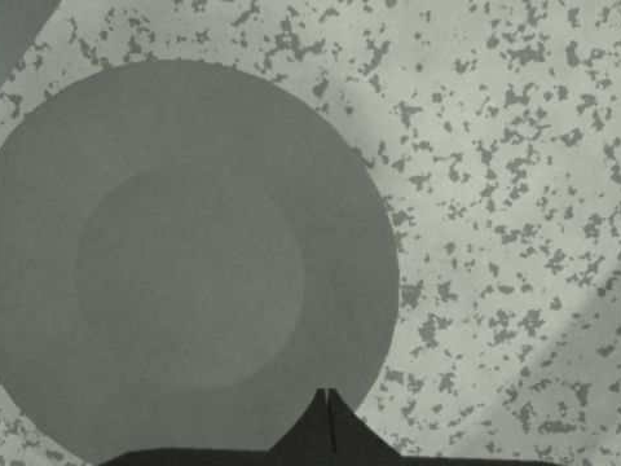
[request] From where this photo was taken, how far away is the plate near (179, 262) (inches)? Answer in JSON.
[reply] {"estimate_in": 8.7}
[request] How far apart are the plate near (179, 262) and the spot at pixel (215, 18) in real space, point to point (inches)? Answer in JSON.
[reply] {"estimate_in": 5.3}
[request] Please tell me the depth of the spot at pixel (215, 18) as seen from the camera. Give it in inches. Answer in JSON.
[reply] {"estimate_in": 8.2}
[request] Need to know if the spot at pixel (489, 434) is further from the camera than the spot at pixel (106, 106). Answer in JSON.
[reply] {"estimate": true}
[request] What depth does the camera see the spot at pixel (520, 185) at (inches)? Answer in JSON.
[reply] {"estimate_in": 8.6}
